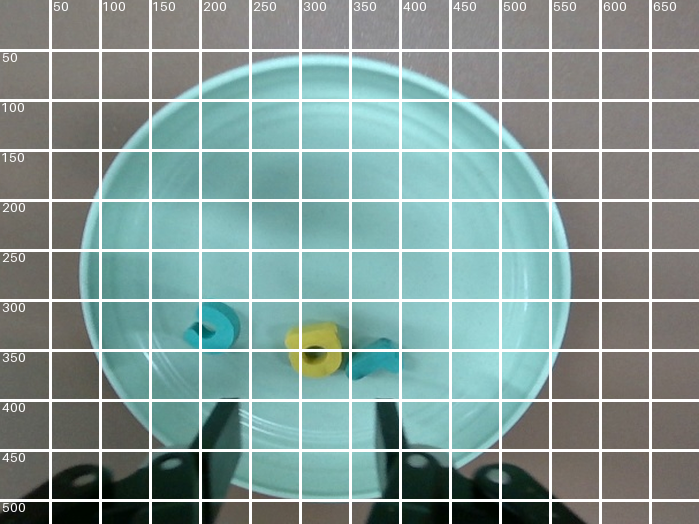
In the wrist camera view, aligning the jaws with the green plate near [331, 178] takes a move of 0.01 m right and 0.09 m up.
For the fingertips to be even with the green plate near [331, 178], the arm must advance 0.03 m.
